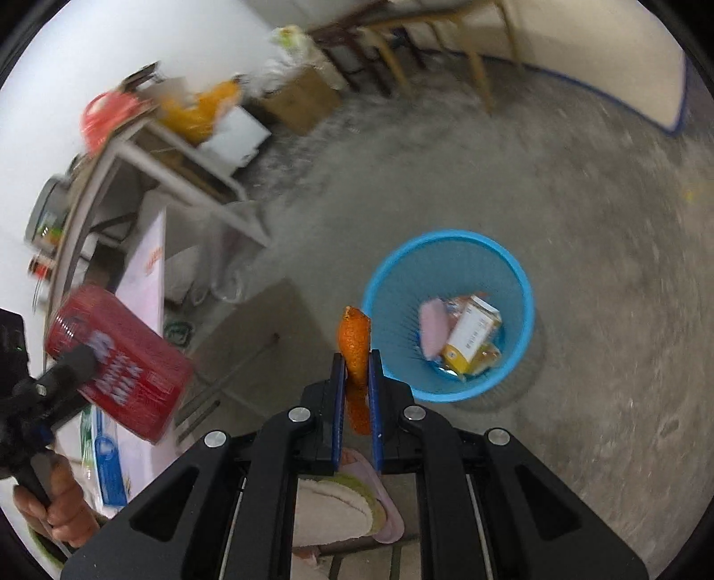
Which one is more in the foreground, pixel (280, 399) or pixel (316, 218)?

pixel (280, 399)

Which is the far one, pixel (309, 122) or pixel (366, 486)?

pixel (309, 122)

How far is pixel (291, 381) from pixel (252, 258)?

approximately 53.9 centimeters

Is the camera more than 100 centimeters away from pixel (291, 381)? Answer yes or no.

no

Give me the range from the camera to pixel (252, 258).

approximately 103.7 centimeters

